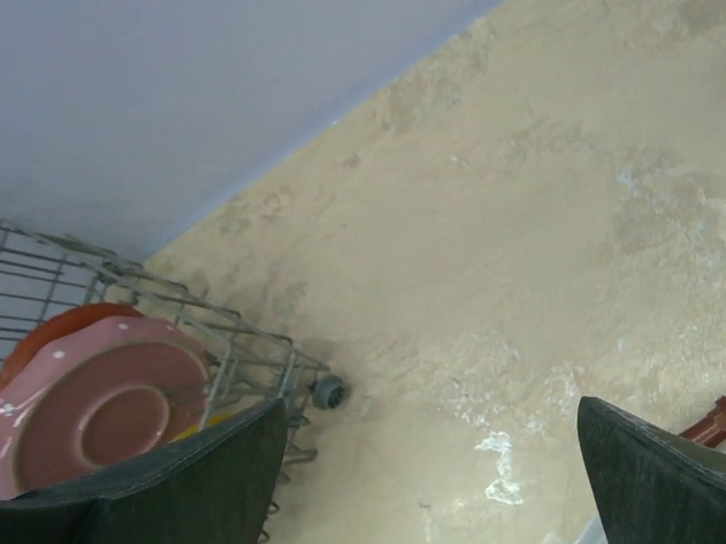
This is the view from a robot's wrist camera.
Which direction and how far sideways to align the fingertips with the pink dotted plate at (102, 397)? In centimetres, please. Tell me briefly.
Around 28 cm left.

How far forward must the end effector still travel before its fingertips draw level with the pink dotted plate at (102, 397)? In centimetres, please. Tell me briefly.
17 cm from the fingertips.

